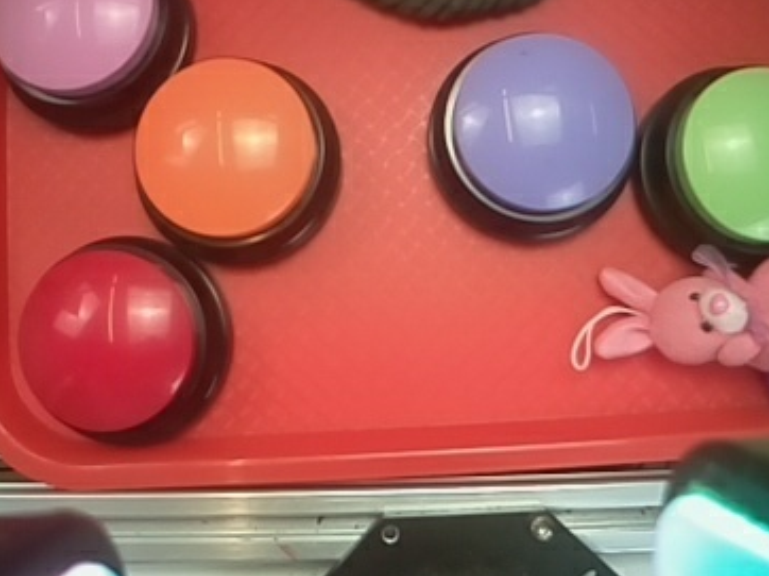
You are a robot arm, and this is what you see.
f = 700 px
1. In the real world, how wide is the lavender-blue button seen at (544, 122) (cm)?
Around 7.5 centimetres across.
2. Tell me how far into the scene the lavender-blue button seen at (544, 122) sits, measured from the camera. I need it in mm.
Maybe 272 millimetres.
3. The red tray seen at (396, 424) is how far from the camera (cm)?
About 29.2 centimetres.
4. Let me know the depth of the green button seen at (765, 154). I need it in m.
About 0.268 metres.
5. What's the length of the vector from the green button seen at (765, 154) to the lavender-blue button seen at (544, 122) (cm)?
The distance is about 8.7 centimetres.
